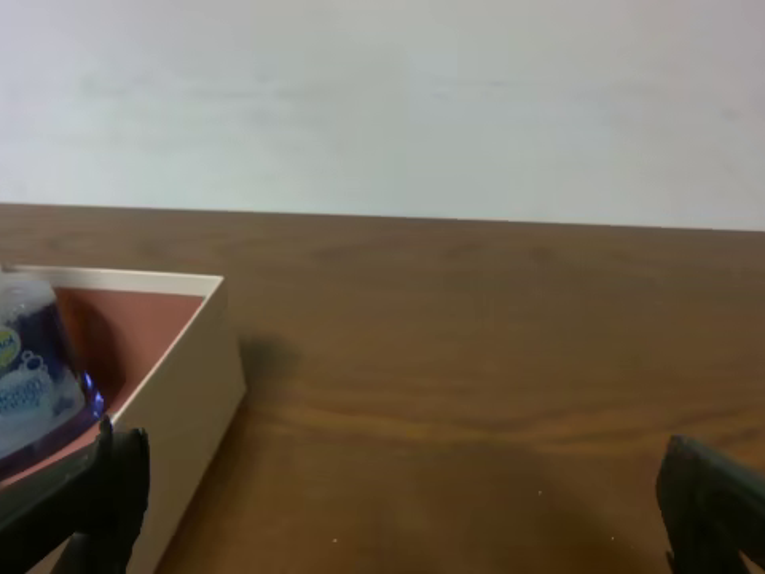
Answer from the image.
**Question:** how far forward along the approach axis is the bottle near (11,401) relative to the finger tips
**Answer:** ~150 millimetres

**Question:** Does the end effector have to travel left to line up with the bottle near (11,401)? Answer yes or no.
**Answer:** Yes

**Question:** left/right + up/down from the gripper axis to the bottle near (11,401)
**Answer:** Left by 210 millimetres, down by 100 millimetres

